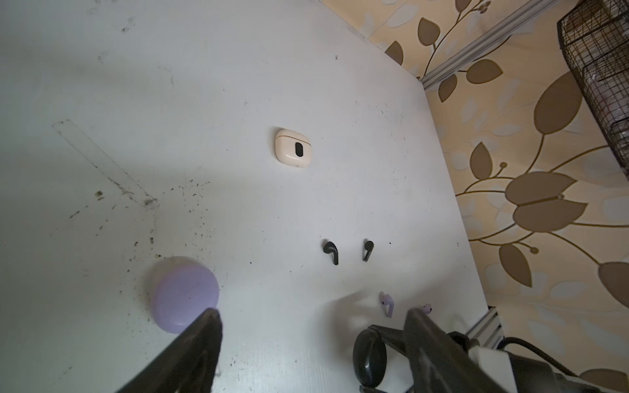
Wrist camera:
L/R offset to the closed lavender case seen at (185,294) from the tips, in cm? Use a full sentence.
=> Relative to the jaws, the side-to-side position of the closed lavender case seen at (185,294) is 10.1 centimeters to the left.
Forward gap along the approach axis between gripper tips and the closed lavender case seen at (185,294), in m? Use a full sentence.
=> The approach depth from the fingertips to the closed lavender case seen at (185,294) is about 0.063 meters.
